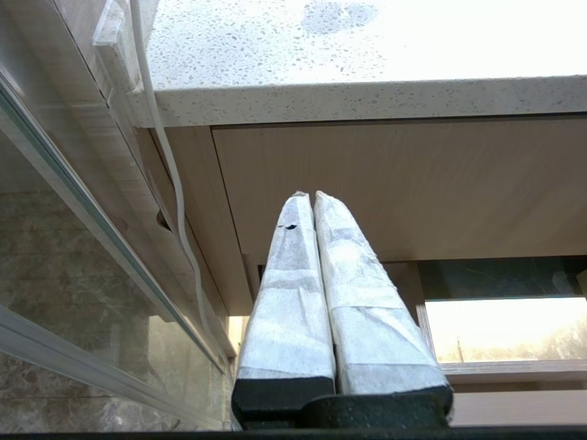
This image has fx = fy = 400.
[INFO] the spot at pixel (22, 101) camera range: 24.6 centimetres
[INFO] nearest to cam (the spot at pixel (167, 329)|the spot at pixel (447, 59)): the spot at pixel (447, 59)
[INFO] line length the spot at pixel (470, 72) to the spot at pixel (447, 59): 2.1 centimetres
